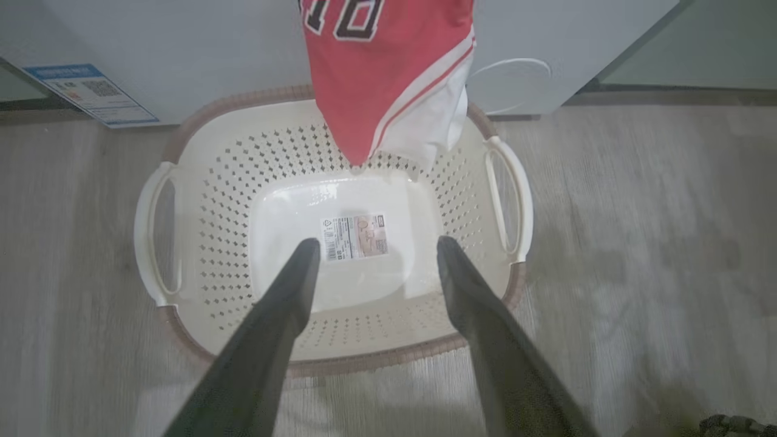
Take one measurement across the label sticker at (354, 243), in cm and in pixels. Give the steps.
Physical span ≈ 5.8 cm
Edges: (352, 217), (356, 258)
Apparent span = √((356 − 352)² + (258 − 217)²) = 41 px
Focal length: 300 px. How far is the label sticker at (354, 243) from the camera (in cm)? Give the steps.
Depth = focal length × physical span / apparent span = 300 × 5.8 / 41 = 42.4 cm
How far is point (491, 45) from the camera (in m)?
0.30
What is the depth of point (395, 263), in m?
0.40
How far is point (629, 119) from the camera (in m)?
0.51
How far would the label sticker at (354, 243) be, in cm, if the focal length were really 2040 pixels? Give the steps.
Depth = focal length × physical span / apparent span = 2040 × 5.8 / 41 = 288.6 cm
